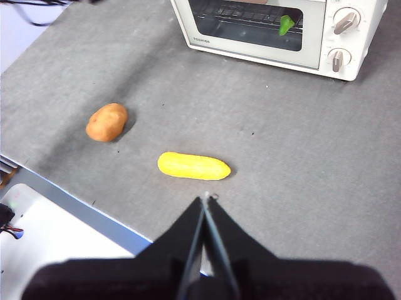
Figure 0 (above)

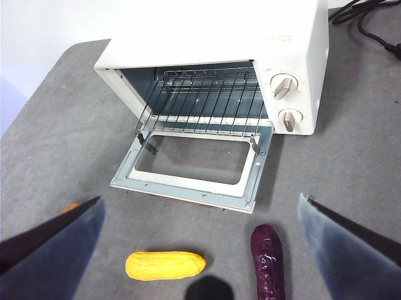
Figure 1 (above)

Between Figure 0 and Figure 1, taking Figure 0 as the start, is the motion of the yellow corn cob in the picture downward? yes
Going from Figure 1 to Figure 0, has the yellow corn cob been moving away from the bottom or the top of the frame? the bottom
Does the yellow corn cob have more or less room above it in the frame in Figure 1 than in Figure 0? more
